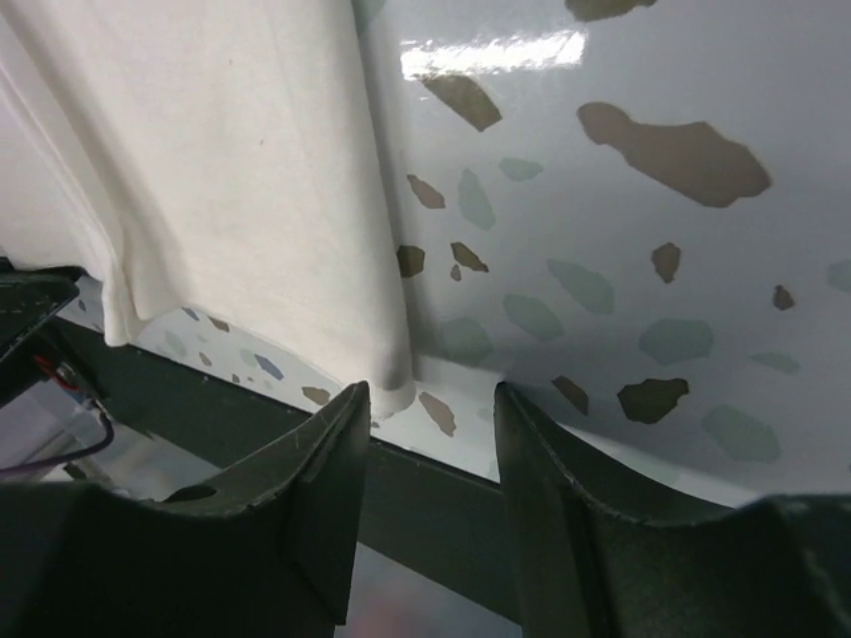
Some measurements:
Input: Based on this wrist cam shot, is the cloth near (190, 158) left of where the TCP is now? Reply YES or NO.
Output: YES
